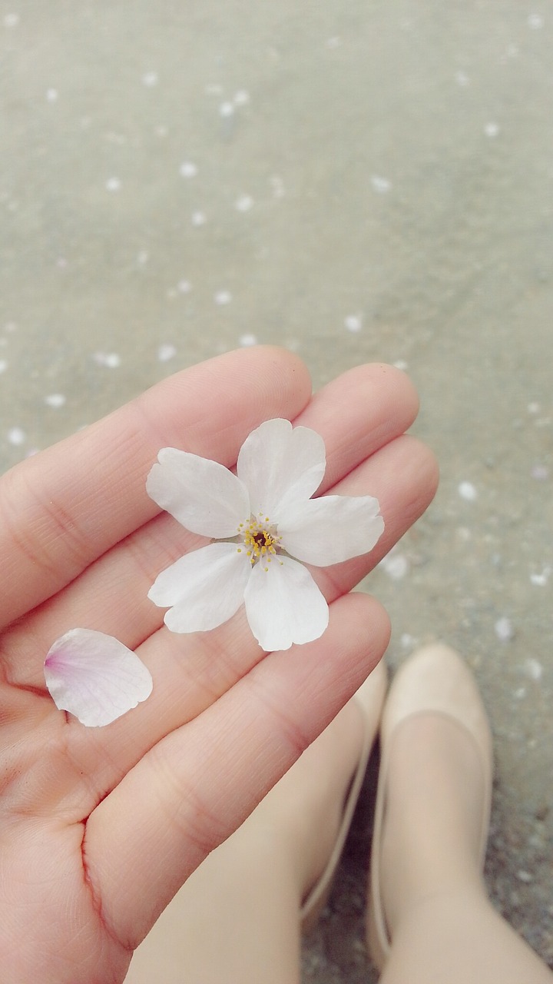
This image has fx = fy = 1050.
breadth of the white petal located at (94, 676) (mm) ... 13
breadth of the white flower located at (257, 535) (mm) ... 34
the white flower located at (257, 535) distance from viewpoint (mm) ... 166
